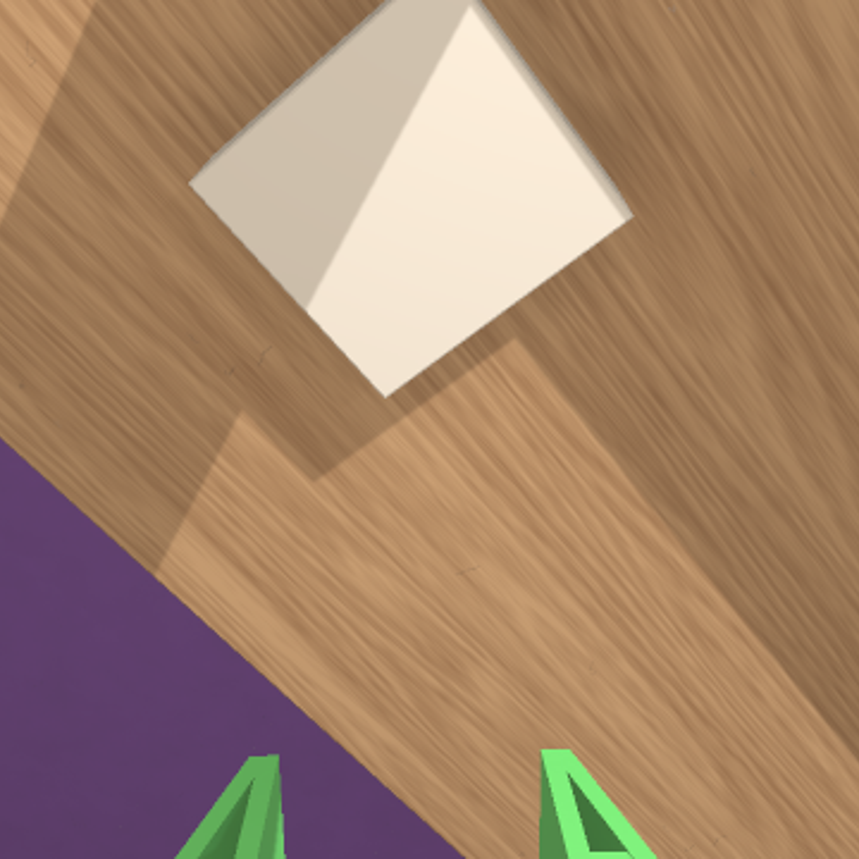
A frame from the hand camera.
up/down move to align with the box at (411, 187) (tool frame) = Up: 6cm
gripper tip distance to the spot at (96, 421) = 30cm
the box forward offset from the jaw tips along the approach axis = 21cm
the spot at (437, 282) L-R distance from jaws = Right: 1cm
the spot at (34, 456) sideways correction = Left: 14cm
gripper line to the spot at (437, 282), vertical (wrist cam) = Up: 3cm
